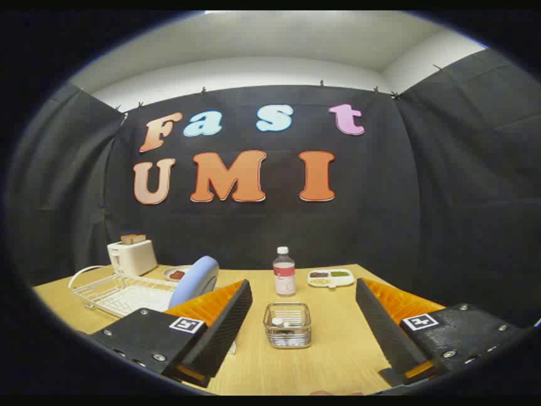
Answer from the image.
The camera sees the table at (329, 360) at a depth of 22.7 centimetres.
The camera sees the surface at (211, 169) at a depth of 89.4 centimetres.
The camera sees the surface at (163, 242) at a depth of 88.1 centimetres.
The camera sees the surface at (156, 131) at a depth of 94.7 centimetres.
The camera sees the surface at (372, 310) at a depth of 9.6 centimetres.
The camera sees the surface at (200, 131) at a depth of 92.1 centimetres.
